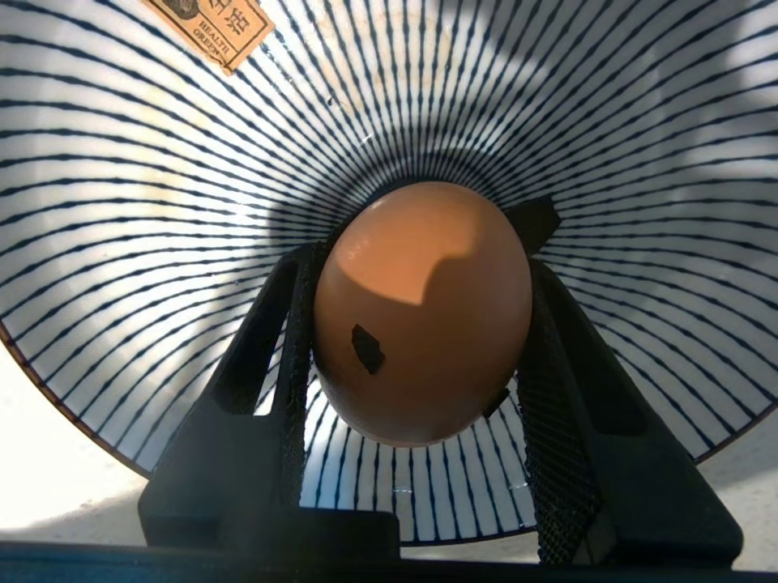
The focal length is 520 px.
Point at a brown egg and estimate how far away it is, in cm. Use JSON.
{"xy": [424, 282], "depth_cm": 9.3}
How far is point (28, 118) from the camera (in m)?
0.104
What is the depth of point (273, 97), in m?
0.114
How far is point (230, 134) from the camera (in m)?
0.118
